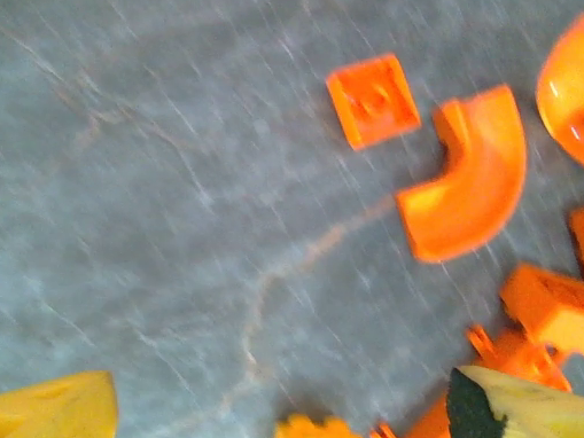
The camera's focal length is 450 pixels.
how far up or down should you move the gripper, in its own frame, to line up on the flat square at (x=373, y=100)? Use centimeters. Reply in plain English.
In the end effector's frame, the vertical correction needed to align with the flat square at (x=373, y=100) is 3.5 cm up.

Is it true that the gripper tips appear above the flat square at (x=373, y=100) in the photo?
No.

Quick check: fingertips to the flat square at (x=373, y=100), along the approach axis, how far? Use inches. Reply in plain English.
The forward distance from the fingertips along the approach axis to the flat square at (x=373, y=100) is 5.3 in.

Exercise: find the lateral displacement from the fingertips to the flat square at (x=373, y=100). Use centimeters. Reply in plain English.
Compared with the fingertips, the flat square at (x=373, y=100) sits off to the side by 4.1 cm to the right.

